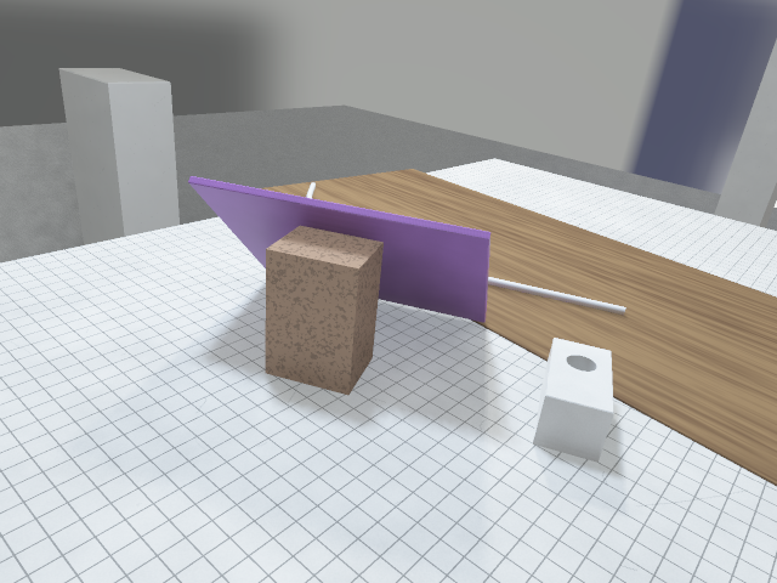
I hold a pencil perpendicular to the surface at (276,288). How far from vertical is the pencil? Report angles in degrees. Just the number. 90
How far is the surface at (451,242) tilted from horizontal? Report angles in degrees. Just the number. 44
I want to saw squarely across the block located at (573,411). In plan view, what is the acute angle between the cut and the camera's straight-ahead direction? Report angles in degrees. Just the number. 72
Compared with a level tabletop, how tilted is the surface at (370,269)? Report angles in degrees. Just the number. 90
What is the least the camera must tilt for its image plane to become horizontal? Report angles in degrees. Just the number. 64
